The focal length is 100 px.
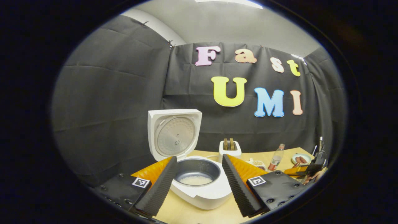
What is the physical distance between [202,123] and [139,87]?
0.696 m

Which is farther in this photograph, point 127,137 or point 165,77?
point 165,77

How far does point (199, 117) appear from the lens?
0.447 metres

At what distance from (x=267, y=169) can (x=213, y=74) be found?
40.53 inches

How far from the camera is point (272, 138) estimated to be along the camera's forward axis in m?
0.786

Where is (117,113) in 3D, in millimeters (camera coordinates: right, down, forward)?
(-589, -5, 526)

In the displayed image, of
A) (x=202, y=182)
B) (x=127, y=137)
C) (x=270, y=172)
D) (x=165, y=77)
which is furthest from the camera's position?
(x=165, y=77)

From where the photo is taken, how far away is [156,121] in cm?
30.5

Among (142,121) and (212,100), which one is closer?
(142,121)

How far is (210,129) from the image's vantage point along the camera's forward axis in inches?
36.82

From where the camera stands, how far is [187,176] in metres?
0.424

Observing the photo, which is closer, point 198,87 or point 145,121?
point 145,121

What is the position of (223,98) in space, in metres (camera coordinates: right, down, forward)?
(0.214, -0.166, 0.905)

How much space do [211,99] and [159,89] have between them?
1.803ft

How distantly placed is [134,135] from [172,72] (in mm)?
850

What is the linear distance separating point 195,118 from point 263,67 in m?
1.012

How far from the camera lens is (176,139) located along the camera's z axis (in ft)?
1.302

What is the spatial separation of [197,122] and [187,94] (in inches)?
23.30

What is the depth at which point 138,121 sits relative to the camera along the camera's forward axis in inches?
27.99

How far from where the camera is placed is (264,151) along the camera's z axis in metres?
0.803

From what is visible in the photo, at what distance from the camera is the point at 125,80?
0.566 meters

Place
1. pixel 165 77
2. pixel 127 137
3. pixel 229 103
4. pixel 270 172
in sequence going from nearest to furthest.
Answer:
pixel 270 172 → pixel 127 137 → pixel 229 103 → pixel 165 77

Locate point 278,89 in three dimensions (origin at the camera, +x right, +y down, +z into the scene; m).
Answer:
(0.830, -0.289, 0.784)
